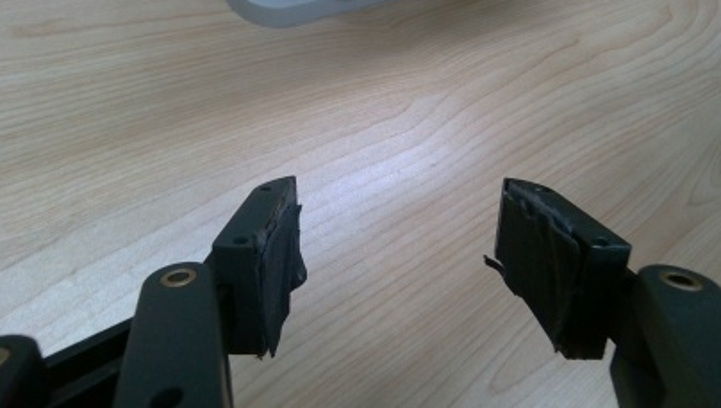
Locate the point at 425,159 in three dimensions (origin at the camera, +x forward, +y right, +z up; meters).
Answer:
(0.192, 0.032, 0.022)

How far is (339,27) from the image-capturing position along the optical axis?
0.210 m

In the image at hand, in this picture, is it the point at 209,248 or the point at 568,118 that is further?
the point at 568,118

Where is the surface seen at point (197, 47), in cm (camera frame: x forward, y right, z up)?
(18.0, -7.6, 7.3)

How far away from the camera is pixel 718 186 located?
25.1 cm

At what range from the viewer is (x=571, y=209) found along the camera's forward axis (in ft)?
0.279

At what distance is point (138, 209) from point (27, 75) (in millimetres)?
72

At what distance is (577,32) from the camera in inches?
10.75

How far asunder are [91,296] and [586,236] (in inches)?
5.82

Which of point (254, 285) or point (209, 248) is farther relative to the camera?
point (209, 248)

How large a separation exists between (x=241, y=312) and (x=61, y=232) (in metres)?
0.102

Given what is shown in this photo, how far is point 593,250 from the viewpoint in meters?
0.070

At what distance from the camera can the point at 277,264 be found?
8.4cm

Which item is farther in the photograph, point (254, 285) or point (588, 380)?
point (588, 380)

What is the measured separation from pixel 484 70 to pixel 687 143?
15.6 cm

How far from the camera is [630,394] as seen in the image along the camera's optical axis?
6.6 centimetres

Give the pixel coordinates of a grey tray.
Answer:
(295, 4)

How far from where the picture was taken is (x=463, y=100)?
0.215 meters

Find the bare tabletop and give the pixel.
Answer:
(384, 122)
